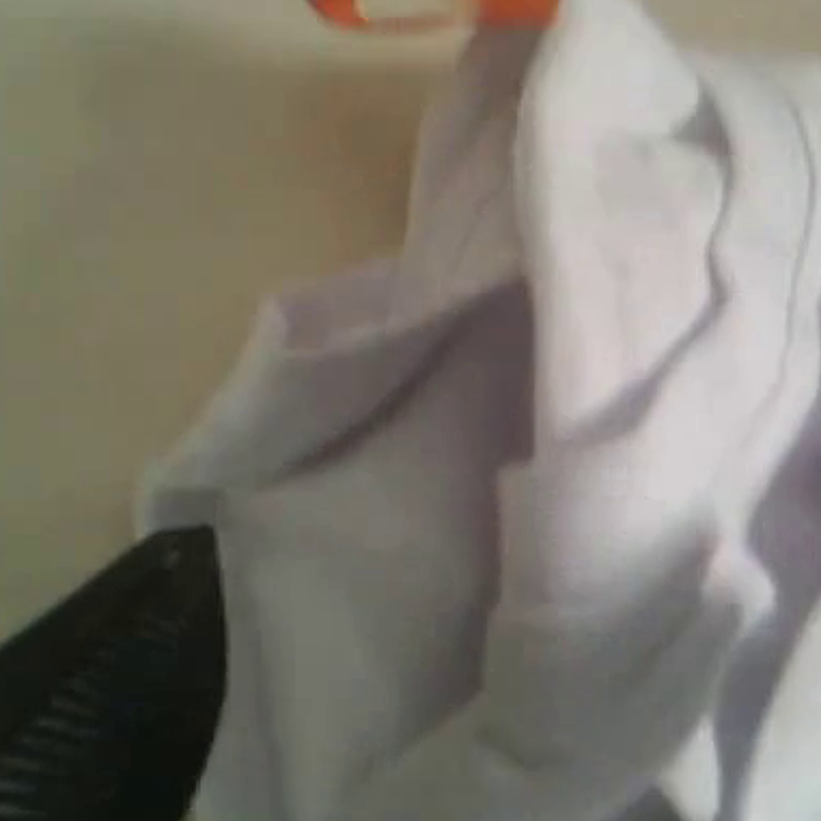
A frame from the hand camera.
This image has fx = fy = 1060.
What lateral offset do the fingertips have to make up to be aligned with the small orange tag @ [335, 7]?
4 centimetres left.
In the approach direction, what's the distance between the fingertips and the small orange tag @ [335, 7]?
Roughly 12 centimetres.
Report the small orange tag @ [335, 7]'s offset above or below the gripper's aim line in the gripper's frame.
5 centimetres up.
